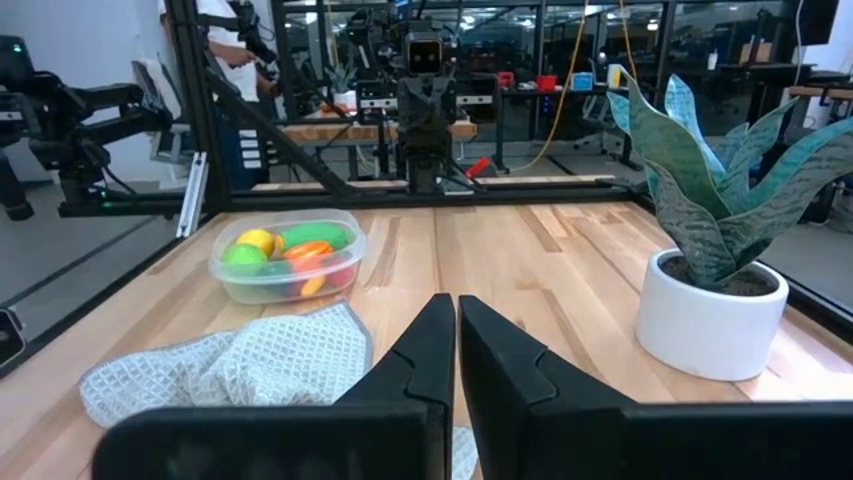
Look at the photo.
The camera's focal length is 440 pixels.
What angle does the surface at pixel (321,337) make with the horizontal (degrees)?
26
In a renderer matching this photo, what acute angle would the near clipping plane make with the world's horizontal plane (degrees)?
67
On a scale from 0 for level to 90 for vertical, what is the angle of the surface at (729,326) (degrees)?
89
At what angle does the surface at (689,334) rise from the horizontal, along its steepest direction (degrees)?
89
